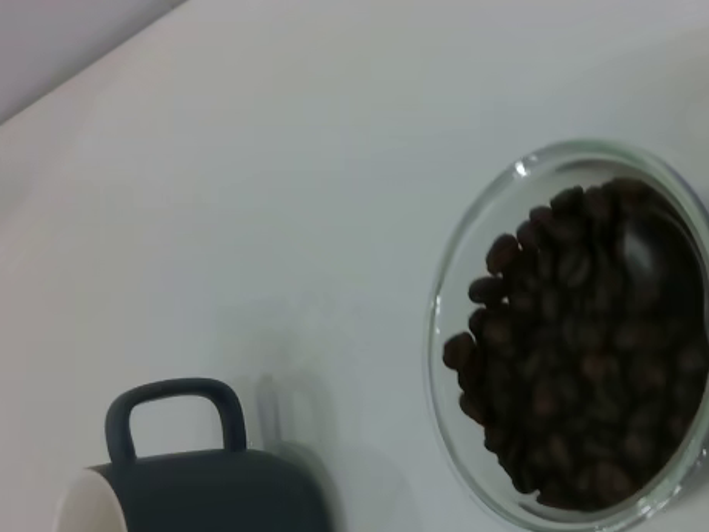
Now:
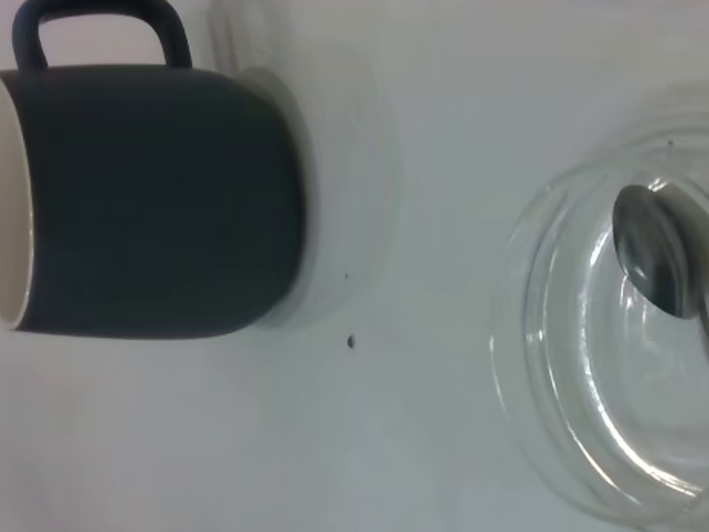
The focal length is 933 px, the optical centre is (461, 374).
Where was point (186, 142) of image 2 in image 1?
[252, 529]
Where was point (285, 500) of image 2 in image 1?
out of view
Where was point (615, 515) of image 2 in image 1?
out of view
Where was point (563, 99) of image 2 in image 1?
out of view
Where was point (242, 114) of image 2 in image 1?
[292, 497]
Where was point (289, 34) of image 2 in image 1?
[332, 431]
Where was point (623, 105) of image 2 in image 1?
out of view
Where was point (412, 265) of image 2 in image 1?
out of view
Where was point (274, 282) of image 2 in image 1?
out of view
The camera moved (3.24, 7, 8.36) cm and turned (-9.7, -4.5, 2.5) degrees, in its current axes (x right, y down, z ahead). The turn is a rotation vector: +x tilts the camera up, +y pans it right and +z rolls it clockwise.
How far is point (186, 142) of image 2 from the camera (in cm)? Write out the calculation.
Same point in image 1: (252, 529)
Lens distortion: small
With the camera's turn undone = (252, 529) rotated by (9.7, 4.5, -2.5) degrees = (334, 376)
Disparity in y = 376 - 142 = 234 px
Pixels from centre = 376 - 374 = 2 px
Depth = (focal length * move down - pixels from centre * move ahead) / disparity = (933 * 7 - 2 * 8.36) / 234 = (6531 - 16.72) / 234 = 6514.28 / 234 = 27.8 cm
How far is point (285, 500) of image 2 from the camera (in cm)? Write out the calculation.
Same point in image 1: out of view, so can't triangulate
Depth by eye ~ 35.0 cm
